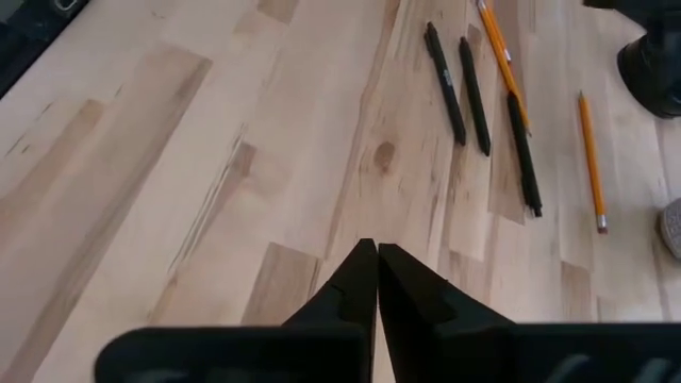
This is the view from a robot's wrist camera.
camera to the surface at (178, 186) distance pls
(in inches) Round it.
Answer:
About 9 inches
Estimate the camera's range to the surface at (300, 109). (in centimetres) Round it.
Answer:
About 28 centimetres
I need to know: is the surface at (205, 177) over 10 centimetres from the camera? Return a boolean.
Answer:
True
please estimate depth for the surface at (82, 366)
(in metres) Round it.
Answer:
About 0.18 metres
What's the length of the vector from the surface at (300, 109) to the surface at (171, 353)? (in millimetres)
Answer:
About 261 millimetres
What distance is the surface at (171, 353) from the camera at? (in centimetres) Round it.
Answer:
About 4 centimetres
